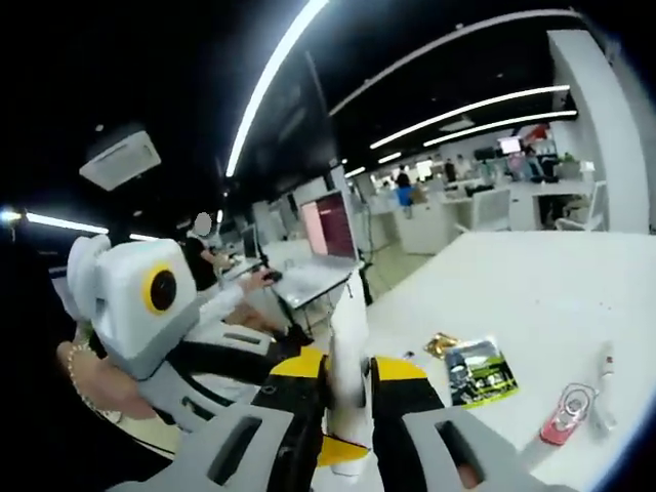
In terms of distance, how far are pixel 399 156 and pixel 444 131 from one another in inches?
57.40

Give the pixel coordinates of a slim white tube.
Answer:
(607, 374)

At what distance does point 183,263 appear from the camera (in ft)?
0.35

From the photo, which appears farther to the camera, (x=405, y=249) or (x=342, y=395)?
(x=405, y=249)

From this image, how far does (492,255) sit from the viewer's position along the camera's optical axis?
691 millimetres

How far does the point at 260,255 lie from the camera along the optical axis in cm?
141.2

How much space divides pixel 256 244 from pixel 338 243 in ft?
2.76

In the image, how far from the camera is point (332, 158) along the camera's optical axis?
1.541ft

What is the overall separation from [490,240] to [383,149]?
5.24 metres

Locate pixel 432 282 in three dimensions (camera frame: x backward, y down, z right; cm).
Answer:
(-69.3, 9.3, 31.4)

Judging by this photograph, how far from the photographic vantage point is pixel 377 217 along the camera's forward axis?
3.92m

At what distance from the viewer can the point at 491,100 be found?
116.45 inches

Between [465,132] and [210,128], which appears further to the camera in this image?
[465,132]

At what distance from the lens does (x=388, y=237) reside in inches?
160.31

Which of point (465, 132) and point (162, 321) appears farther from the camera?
point (465, 132)

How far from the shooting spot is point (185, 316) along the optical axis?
0.11 m

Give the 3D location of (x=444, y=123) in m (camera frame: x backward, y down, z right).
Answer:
(-4.324, -3.368, 2.654)

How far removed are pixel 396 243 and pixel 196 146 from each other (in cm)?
400.9

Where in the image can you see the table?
[542,286]
